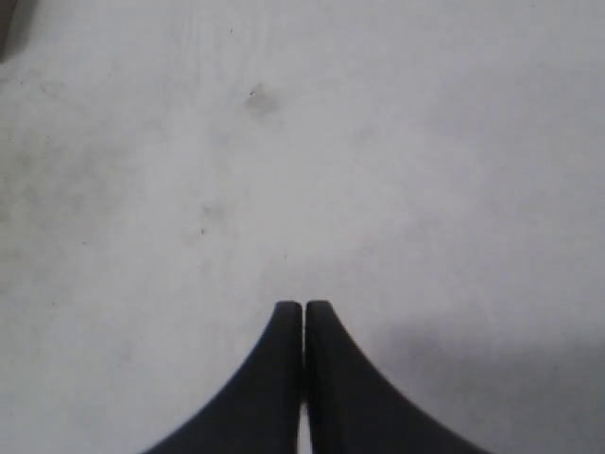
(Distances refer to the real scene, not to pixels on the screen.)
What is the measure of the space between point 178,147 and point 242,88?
46 mm

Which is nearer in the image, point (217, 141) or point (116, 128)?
point (217, 141)

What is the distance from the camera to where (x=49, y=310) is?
0.211 meters

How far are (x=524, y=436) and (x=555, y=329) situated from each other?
3.5 centimetres

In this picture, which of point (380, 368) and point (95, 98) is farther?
point (95, 98)

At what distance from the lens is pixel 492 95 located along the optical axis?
199 millimetres

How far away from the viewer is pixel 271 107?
23.2 centimetres

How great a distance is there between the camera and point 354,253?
7.18 inches

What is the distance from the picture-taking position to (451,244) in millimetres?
173

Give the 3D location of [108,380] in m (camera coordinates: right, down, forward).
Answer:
(-0.078, 0.070, 0.186)

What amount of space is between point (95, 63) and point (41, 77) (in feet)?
0.134

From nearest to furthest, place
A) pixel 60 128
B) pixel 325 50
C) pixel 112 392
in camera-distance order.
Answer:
pixel 112 392 → pixel 325 50 → pixel 60 128

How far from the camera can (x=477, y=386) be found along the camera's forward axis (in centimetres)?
14.9

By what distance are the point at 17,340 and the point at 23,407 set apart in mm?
31

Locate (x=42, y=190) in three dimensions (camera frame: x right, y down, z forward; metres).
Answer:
(-0.140, -0.008, 0.249)

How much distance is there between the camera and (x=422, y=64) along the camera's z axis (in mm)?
217

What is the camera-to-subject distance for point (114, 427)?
0.579ft

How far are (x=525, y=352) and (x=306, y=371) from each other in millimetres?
85

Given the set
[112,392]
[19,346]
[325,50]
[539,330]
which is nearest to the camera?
[539,330]

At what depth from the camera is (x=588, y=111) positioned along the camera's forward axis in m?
0.183

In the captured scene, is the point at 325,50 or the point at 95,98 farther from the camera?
the point at 95,98

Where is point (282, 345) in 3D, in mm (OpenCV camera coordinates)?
(-4, 28, 92)

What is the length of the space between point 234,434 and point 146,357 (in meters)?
0.138
